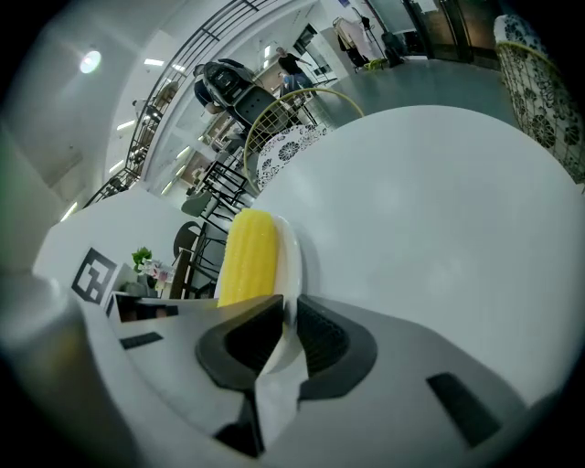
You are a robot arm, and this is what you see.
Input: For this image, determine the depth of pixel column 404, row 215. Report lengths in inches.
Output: 3.7 in
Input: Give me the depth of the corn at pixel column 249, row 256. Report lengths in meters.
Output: 0.132 m
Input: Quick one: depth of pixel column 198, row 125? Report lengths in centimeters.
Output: 308.1 cm
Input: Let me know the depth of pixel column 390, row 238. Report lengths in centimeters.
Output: 9.7 cm
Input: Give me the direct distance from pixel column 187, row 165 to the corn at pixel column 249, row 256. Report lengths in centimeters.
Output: 563.5 cm
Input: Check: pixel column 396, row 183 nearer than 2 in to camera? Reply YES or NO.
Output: NO
